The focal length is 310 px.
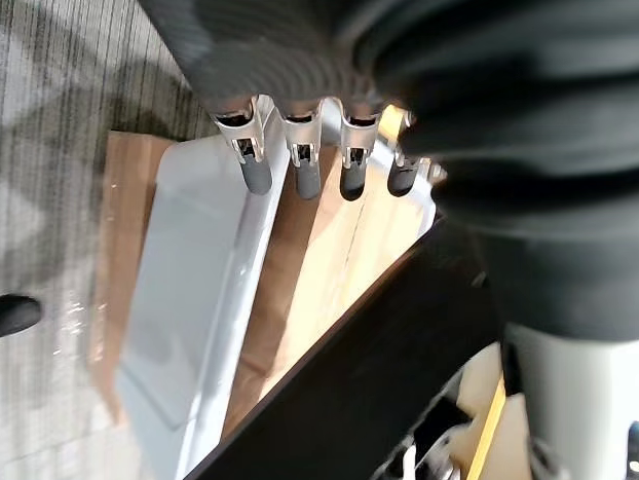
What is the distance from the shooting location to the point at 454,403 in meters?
0.126

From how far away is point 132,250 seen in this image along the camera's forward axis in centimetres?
51.3

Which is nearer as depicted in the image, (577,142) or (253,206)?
(577,142)

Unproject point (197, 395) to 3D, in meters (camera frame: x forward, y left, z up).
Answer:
(0.328, 0.128, -0.164)

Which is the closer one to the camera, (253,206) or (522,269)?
(522,269)

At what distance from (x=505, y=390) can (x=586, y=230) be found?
0.162 ft

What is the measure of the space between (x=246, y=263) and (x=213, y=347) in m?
0.095

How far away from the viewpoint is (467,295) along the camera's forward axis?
0.389 feet

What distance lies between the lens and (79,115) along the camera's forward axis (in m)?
0.546

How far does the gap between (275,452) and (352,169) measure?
0.398 feet

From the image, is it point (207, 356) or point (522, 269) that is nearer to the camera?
point (522, 269)

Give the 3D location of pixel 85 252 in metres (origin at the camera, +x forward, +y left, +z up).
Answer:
(0.594, 0.435, -0.024)

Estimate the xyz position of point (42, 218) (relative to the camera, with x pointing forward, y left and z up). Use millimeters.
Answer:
(537, 466, 36)

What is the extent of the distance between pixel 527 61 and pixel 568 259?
32 mm

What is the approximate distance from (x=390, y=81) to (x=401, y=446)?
3.97 inches

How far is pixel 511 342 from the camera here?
0.070 meters

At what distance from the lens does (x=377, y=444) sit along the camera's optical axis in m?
0.096

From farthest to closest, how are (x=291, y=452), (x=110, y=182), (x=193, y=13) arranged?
(x=110, y=182) > (x=291, y=452) > (x=193, y=13)

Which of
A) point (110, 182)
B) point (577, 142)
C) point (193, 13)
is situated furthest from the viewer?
point (110, 182)

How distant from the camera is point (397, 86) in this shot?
0.063 m

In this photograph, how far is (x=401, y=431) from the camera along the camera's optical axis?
97 millimetres

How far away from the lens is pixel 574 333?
2.27 inches

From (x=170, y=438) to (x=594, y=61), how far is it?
1.509 feet
